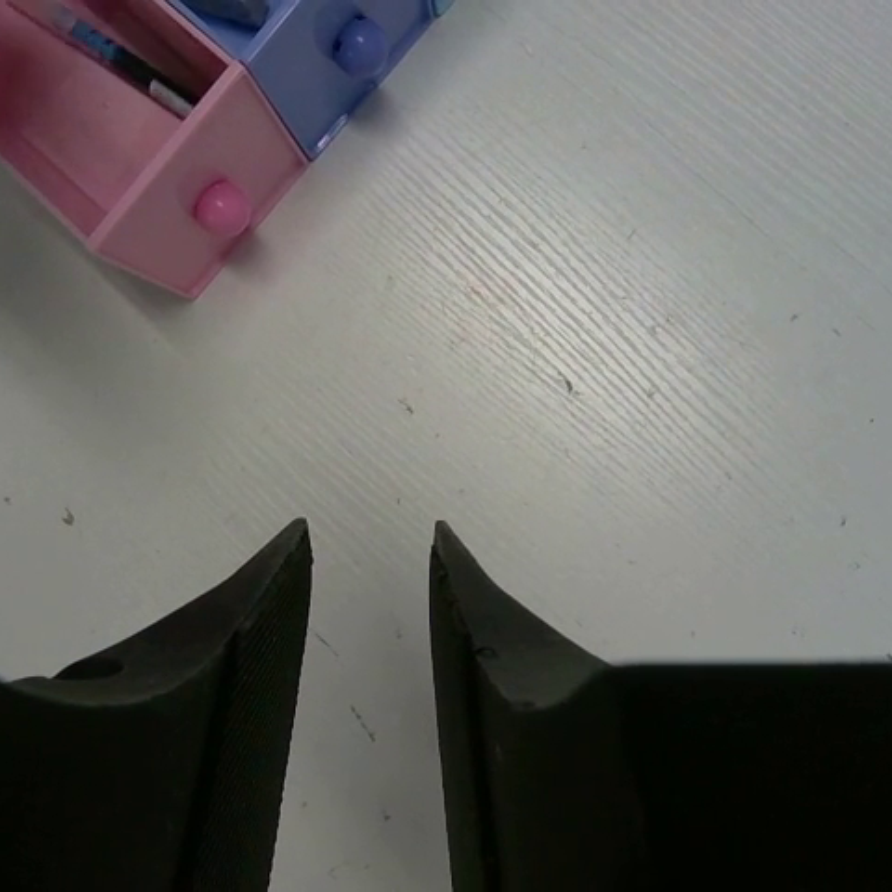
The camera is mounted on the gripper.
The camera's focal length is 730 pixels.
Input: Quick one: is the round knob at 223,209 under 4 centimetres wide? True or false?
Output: True
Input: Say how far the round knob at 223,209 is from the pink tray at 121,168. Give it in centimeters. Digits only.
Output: 7.9
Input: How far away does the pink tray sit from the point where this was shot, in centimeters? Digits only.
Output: 30.1
